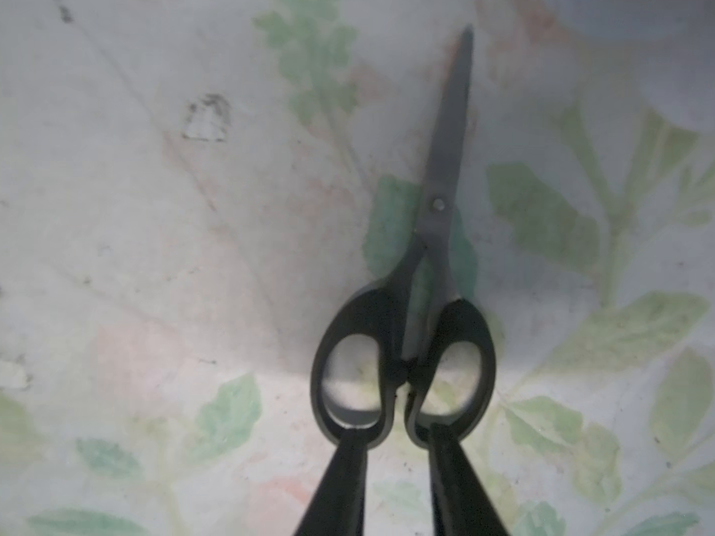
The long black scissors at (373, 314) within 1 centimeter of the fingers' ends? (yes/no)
no
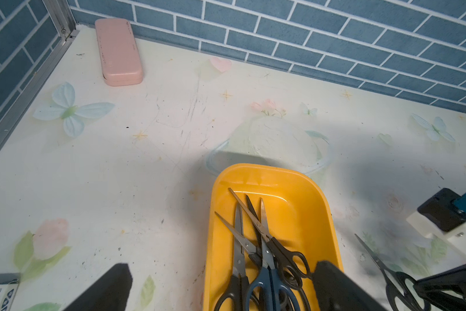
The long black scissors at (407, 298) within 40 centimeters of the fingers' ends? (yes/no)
yes
